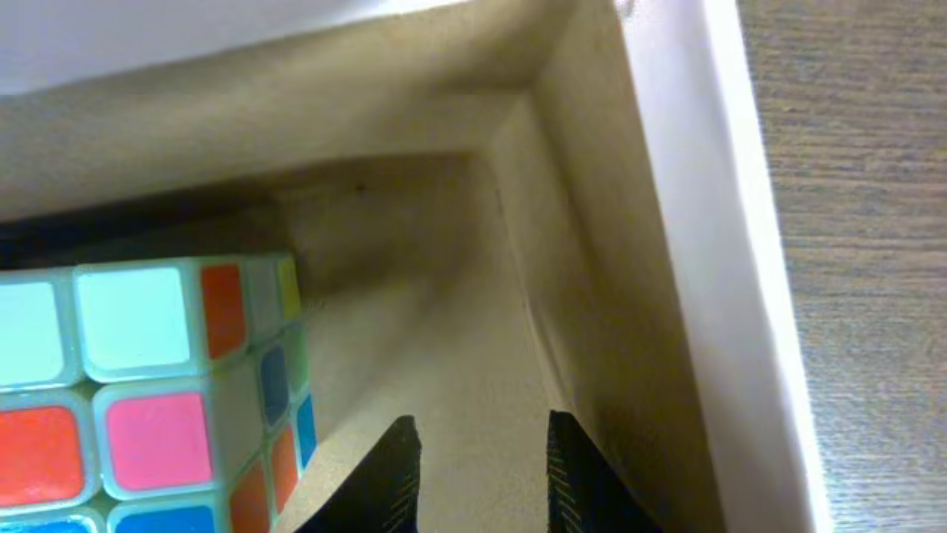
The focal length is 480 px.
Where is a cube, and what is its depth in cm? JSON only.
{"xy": [159, 308], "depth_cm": 7.3}
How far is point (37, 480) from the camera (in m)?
0.07
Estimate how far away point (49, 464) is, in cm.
7.3
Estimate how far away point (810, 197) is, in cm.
14.4
